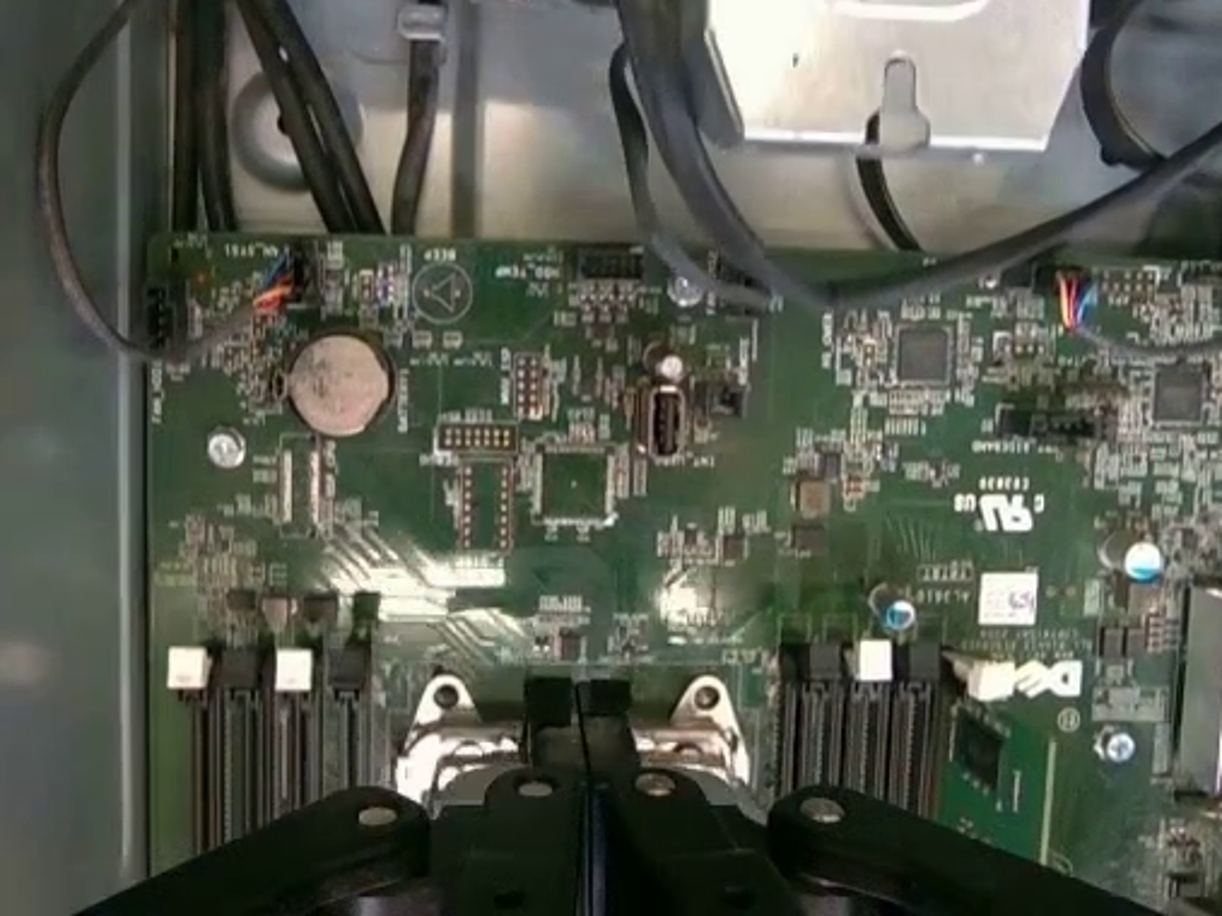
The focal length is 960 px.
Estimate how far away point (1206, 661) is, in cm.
20.4
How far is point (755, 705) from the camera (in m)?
0.21
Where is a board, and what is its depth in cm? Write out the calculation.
Pixel: (606, 471)
Edge pixels: (149, 547), (1190, 589)
Span in the image = sqrt((1190 - 149)^2 + (589 - 547)^2) = 1042 px
True span: about 22.6 cm
Distance = focal length * true span / span in the image = 960 * 22.6 / 1042 = 20.8 cm
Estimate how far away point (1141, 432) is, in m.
0.21
